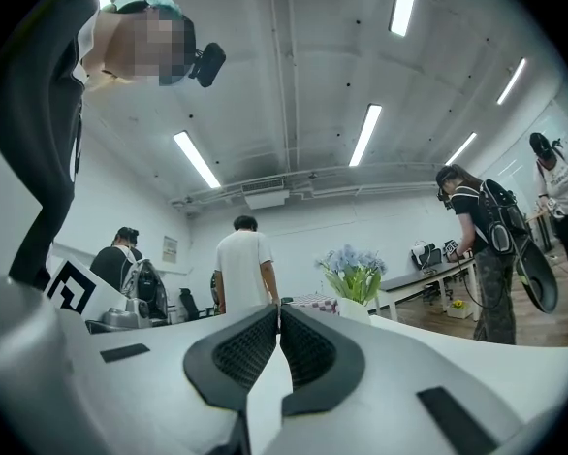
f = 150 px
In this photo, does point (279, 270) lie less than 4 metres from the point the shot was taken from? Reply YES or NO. YES
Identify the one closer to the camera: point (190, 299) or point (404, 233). Point (190, 299).
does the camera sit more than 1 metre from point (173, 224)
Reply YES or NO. YES
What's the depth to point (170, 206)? It's 2.85 metres away.
